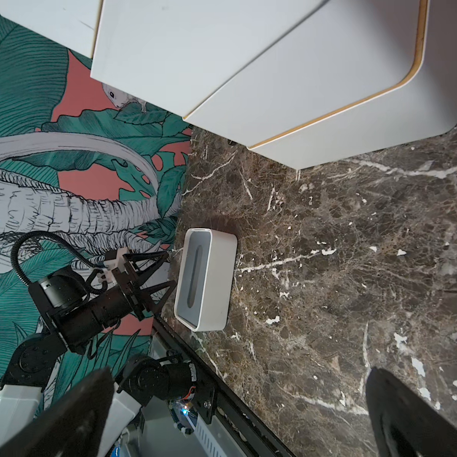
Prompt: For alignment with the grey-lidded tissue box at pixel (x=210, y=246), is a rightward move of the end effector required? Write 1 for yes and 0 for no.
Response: 0

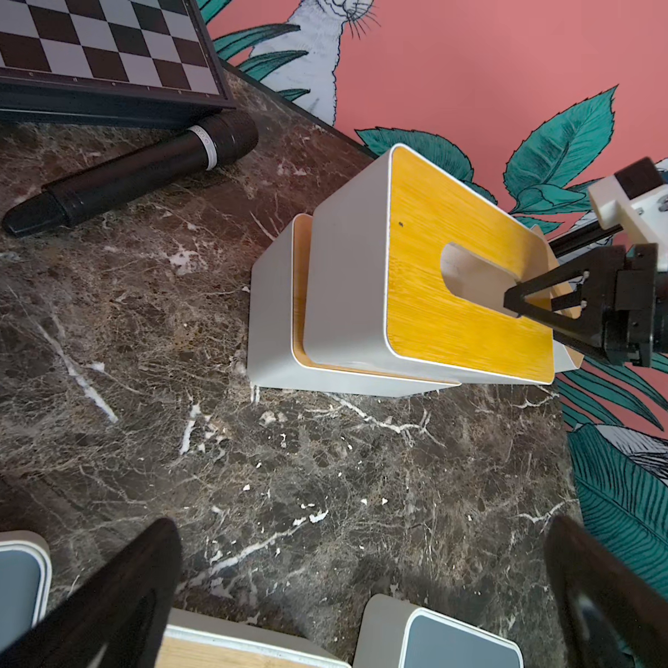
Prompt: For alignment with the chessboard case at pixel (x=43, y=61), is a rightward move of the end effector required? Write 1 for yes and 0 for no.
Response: 0

